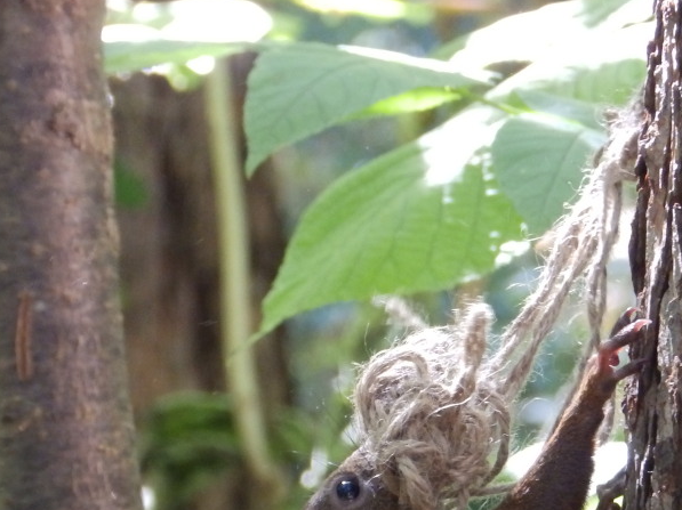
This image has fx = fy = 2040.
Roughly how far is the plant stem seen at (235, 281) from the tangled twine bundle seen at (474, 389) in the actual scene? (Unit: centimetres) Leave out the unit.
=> 81.3
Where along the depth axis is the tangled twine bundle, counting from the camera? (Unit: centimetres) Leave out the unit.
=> 81.3
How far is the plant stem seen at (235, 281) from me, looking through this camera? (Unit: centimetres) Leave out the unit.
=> 159.2
